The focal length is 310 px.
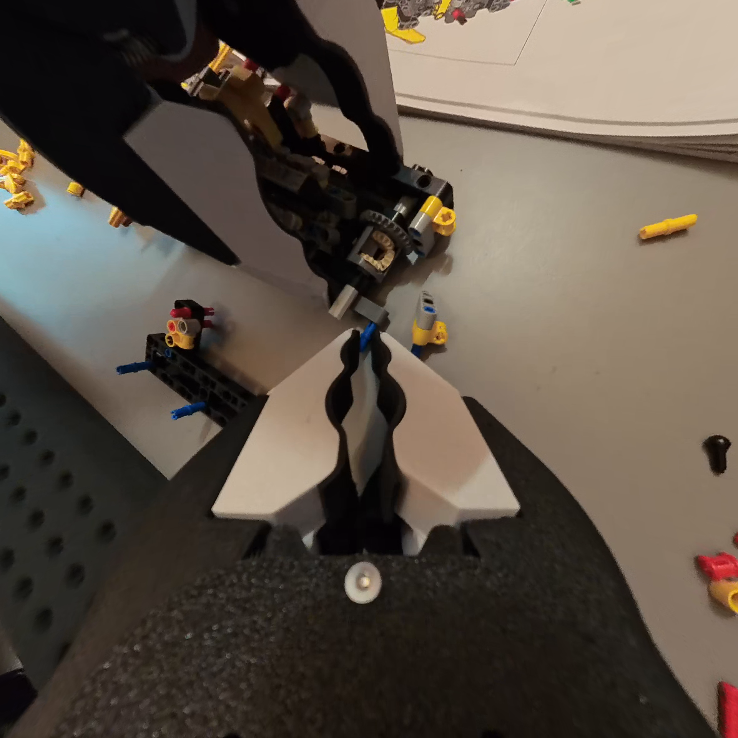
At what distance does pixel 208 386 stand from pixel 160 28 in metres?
0.13

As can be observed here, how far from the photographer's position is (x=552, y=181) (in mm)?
141

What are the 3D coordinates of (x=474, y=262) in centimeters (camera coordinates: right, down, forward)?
(5.0, -5.0, 14.6)

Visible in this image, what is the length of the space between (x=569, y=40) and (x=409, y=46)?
8.0cm

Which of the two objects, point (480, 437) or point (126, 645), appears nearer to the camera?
point (126, 645)

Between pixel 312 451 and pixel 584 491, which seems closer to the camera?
pixel 312 451

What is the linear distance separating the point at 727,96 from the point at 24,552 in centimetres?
38.4

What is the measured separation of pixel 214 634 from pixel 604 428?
138mm

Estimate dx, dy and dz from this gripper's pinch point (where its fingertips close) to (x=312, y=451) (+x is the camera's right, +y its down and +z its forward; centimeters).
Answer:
(-1.3, 3.6, -7.5)

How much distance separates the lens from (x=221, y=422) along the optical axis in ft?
0.54

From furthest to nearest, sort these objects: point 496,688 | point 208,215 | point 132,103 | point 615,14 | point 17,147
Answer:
point 17,147, point 615,14, point 208,215, point 132,103, point 496,688

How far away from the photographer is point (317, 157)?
15.2 cm

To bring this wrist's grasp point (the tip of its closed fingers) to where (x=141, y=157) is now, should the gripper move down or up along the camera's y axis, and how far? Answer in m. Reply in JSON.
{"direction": "up", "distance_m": 0.034}

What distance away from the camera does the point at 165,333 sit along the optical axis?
196 mm

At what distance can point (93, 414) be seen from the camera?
19.8cm

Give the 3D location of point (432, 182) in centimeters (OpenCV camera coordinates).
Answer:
(2.7, -7.9, 13.1)

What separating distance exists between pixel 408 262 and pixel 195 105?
102 millimetres

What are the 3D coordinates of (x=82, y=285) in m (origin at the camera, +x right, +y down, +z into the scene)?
(-0.210, -0.062, 0.228)

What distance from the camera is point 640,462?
115 millimetres

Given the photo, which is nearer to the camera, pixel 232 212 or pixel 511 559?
pixel 511 559

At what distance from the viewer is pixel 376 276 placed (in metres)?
0.14

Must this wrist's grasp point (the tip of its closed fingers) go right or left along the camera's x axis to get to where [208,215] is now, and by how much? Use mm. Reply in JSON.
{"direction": "left", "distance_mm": 45}

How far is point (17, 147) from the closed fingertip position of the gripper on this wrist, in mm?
397

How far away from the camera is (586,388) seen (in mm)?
124

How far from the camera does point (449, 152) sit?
15.9 cm

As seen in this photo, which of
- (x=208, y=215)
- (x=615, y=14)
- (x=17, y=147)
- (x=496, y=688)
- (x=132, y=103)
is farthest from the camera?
(x=17, y=147)

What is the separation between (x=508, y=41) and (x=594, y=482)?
213mm
